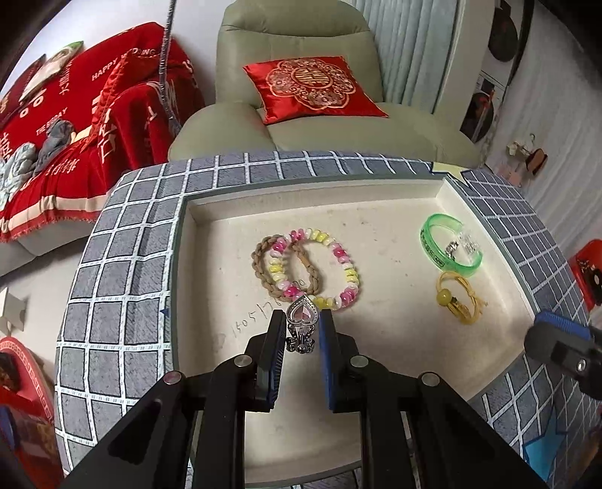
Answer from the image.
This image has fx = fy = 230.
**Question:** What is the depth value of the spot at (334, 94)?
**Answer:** about 628 mm

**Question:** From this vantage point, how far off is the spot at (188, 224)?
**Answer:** about 175 mm

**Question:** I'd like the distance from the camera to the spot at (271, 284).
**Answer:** about 164 mm

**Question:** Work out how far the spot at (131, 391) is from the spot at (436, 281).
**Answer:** about 265 mm

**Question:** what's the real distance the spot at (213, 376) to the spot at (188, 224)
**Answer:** about 142 mm

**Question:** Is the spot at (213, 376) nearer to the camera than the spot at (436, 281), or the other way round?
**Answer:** the spot at (213, 376)

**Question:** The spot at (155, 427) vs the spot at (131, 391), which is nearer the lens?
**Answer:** the spot at (155, 427)

